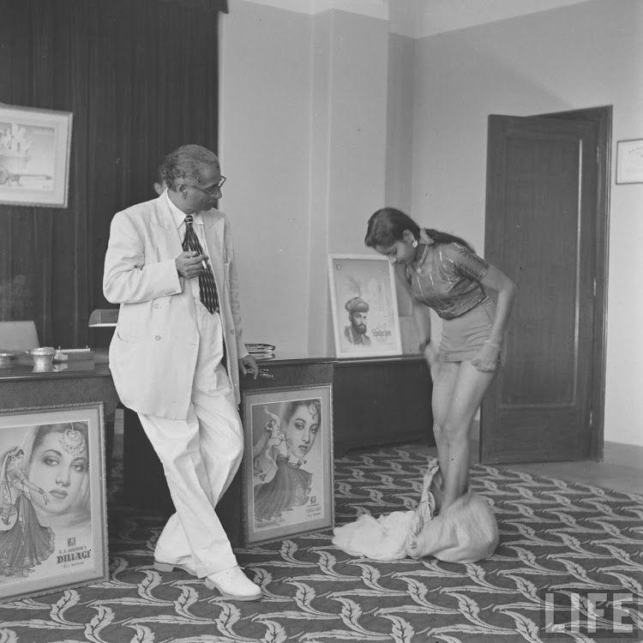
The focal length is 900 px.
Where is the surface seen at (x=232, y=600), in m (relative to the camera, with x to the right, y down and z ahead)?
(-0.35, 1.10, 3.54)

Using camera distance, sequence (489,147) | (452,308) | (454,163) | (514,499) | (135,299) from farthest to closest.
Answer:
1. (454,163)
2. (489,147)
3. (514,499)
4. (452,308)
5. (135,299)

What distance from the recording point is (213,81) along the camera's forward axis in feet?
22.8

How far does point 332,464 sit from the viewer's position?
180 inches

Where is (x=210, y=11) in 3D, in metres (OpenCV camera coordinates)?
(-0.85, -2.38, 6.90)

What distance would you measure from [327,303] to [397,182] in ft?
4.85

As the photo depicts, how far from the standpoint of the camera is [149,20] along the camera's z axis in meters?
6.62

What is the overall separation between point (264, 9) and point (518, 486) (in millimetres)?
4200

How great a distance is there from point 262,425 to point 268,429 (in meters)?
0.04

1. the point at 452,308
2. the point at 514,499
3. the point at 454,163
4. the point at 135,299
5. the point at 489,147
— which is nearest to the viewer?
the point at 135,299

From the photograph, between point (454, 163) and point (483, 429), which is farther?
point (454, 163)

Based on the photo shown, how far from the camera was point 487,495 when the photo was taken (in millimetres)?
5500

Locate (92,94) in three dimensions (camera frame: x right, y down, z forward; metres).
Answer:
(-1.63, -1.61, 6.39)

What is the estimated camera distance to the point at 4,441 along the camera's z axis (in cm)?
349

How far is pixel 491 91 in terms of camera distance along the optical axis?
24.6 feet

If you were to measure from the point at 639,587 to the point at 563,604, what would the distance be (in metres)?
0.44

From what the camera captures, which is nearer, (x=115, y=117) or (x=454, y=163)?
(x=115, y=117)

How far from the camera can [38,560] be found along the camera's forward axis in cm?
355

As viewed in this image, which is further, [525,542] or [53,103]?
[53,103]

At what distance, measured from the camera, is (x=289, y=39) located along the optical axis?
7.31m

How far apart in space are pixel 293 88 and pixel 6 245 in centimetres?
267

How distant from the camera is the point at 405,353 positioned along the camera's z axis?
720 cm

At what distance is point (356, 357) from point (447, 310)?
104 inches
